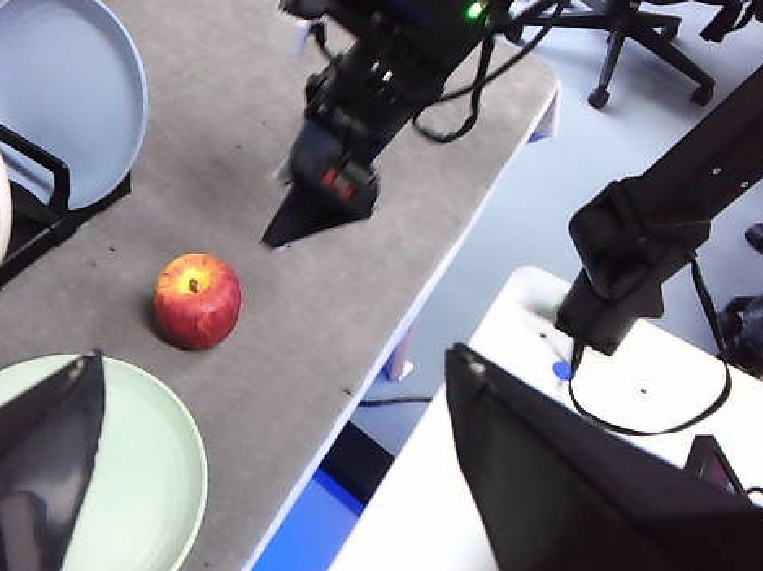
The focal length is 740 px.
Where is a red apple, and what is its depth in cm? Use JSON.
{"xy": [197, 287], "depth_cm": 57.9}
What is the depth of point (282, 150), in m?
0.801
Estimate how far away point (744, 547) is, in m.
0.062
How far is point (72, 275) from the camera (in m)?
0.650
